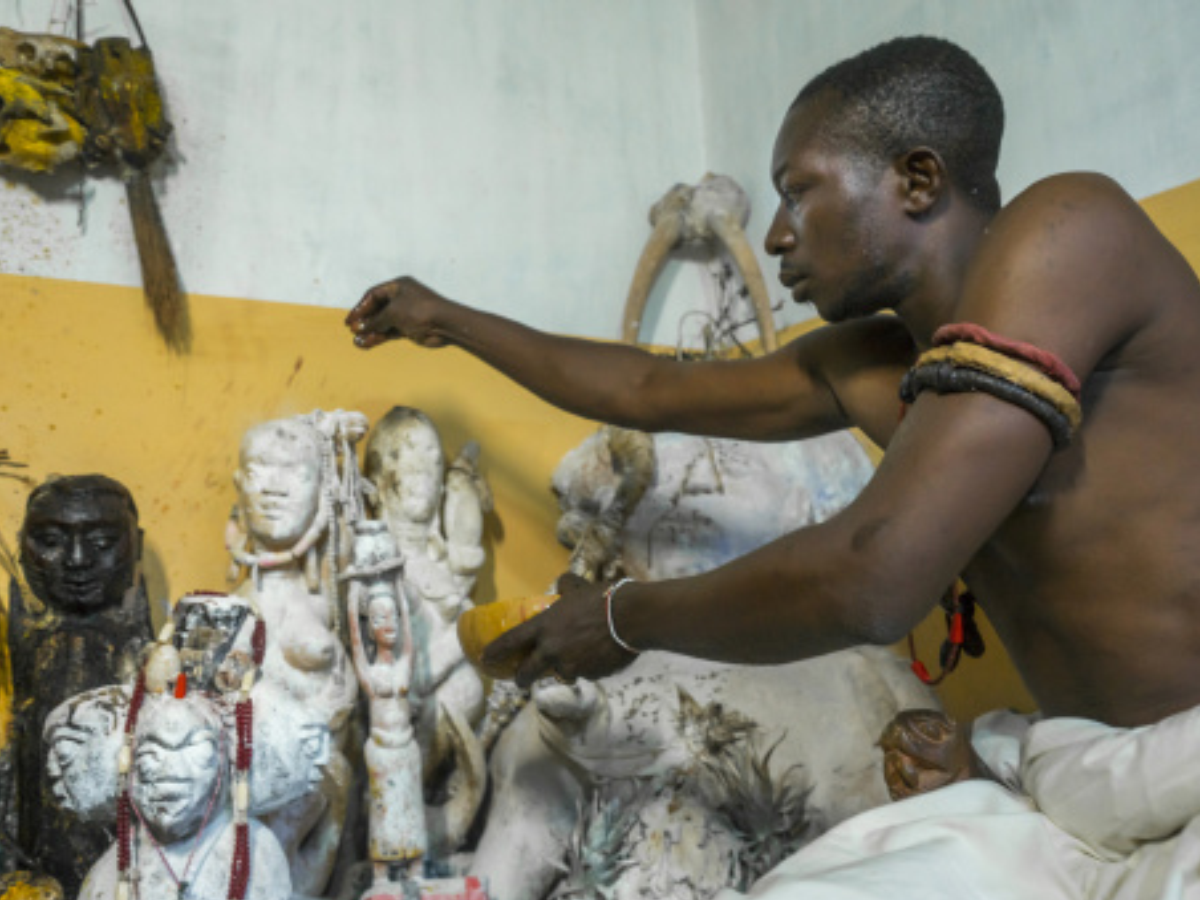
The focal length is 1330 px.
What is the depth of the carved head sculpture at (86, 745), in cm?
220.9
